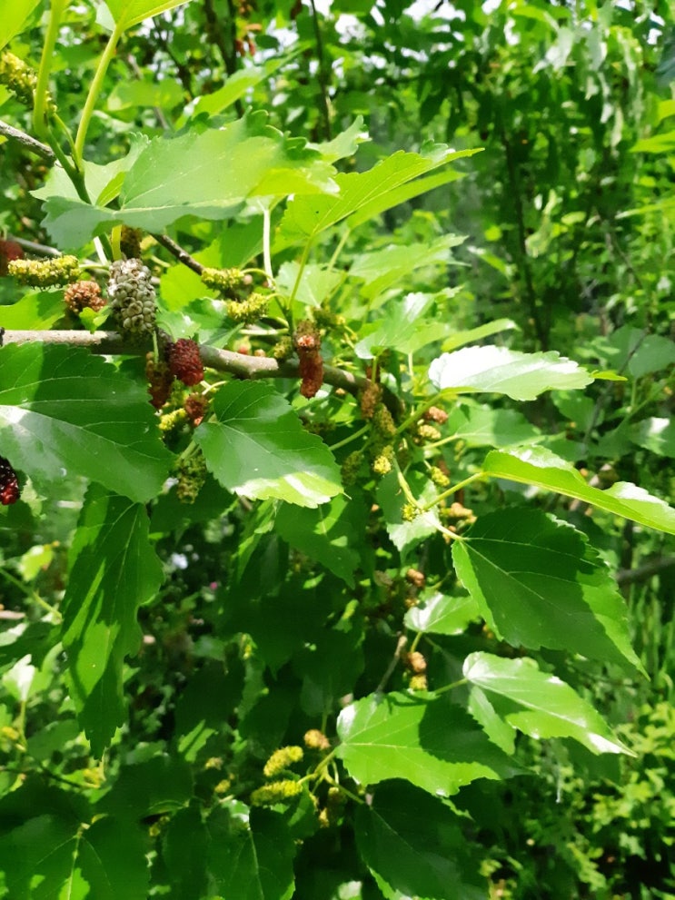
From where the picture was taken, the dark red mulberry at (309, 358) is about 25.3 centimetres away.
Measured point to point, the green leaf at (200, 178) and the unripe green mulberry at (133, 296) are 4.5 centimetres apart.
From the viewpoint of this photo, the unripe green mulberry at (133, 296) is 21.7 centimetres away.
